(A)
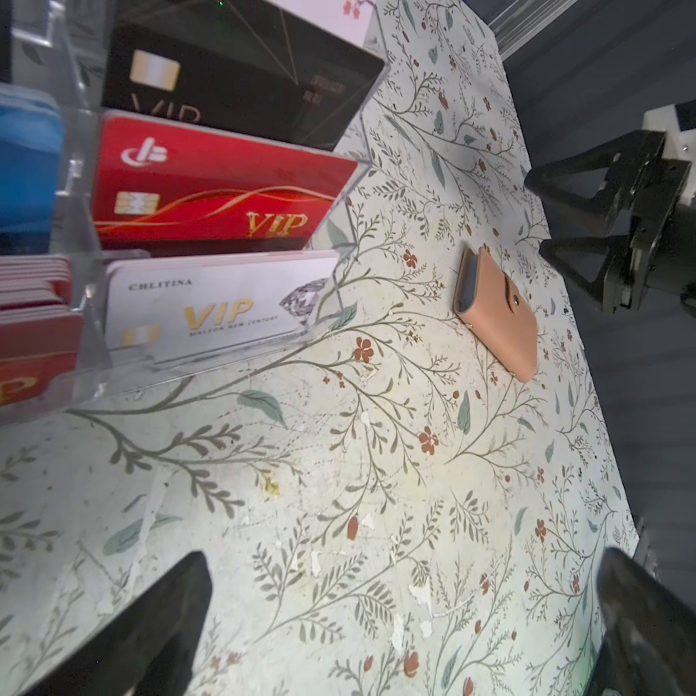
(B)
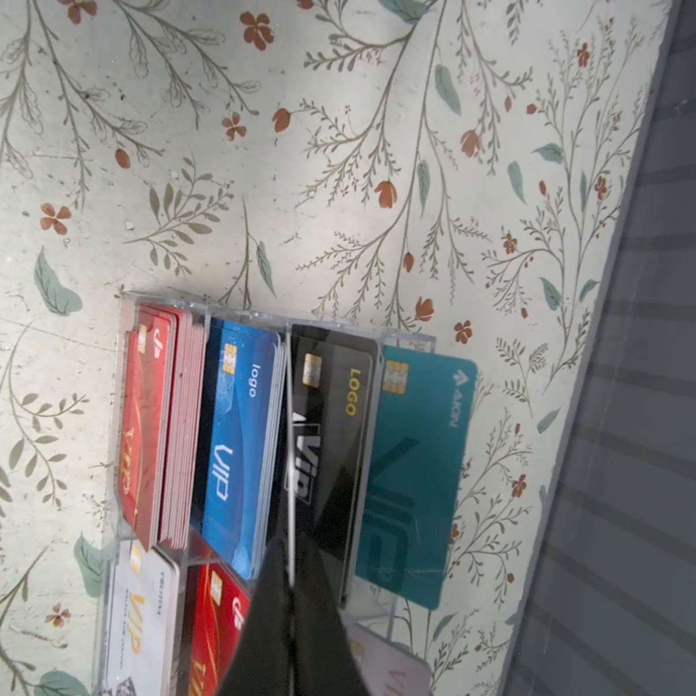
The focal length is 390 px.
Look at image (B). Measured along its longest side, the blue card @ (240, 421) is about 8.9 centimeters.
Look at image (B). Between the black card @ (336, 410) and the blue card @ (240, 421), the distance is 3.9 centimeters.
